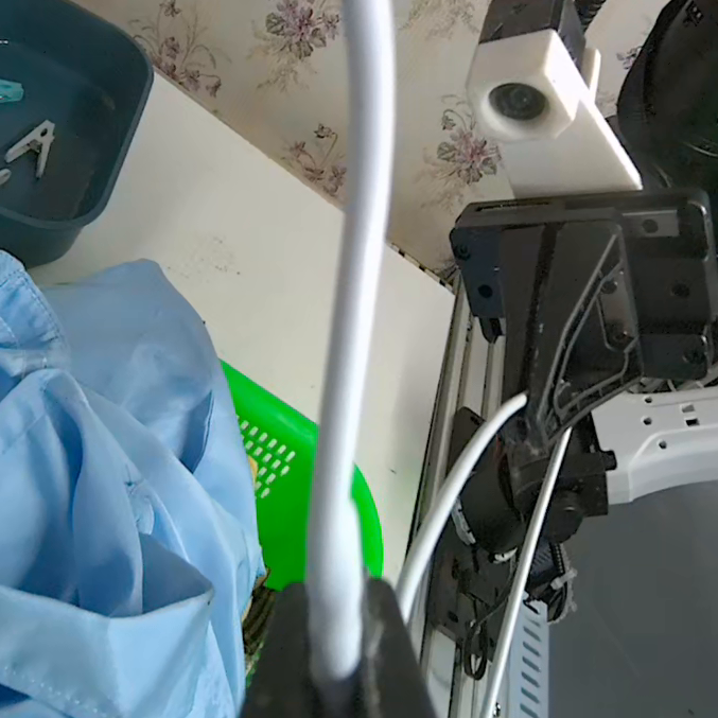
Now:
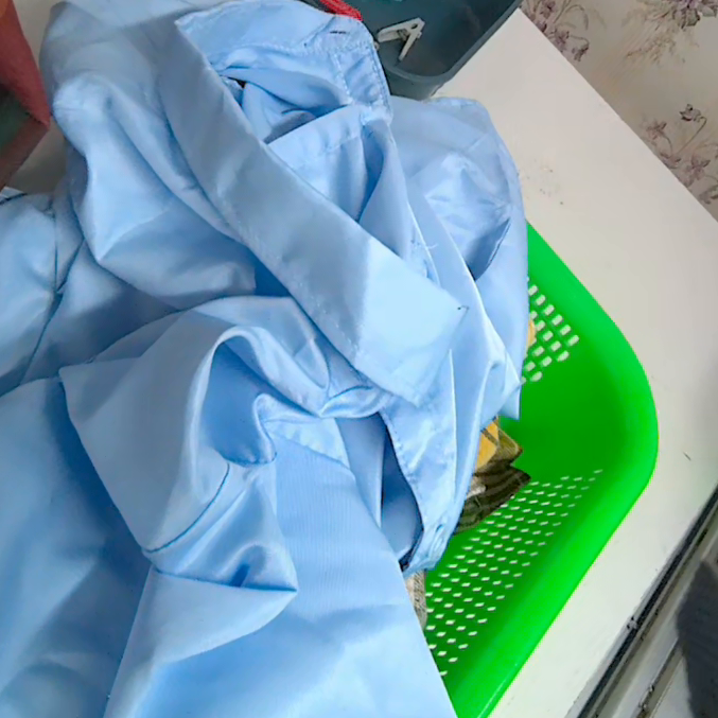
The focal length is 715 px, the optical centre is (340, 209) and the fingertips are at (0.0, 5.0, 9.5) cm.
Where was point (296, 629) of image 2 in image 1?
out of view
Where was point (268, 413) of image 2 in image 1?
out of view
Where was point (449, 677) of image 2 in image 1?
out of view
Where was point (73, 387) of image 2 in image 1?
out of view
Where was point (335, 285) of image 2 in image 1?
[84, 677]
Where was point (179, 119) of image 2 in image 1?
out of view
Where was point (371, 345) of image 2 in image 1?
[134, 709]
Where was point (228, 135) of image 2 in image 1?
out of view
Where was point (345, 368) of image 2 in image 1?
out of view
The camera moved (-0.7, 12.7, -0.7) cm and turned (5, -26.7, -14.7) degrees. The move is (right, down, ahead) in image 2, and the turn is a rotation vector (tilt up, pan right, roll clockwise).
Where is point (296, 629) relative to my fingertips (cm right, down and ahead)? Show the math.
Same point in image 1: out of view, so can't triangulate
Depth by eye ≈ 22.5 cm
Right of the camera ≈ -1.4 cm
Down from the camera ≈ 12.4 cm
Offset = (right, down, depth) − fingertips = (-1.4, 12.4, 22.5) − (0.0, 5.0, 9.5) = (-1.4, 7.4, 13.0) cm
Between the fingers? no
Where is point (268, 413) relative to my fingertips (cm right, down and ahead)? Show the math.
Same point in image 1: out of view, so can't triangulate
Depth by eye ≈ 24.7 cm
Right of the camera ≈ -2.5 cm
Down from the camera ≈ 6.6 cm
Offset = (right, down, depth) − fingertips = (-2.5, 6.6, 24.7) − (0.0, 5.0, 9.5) = (-2.5, 1.6, 15.2) cm
Between the fingers? no
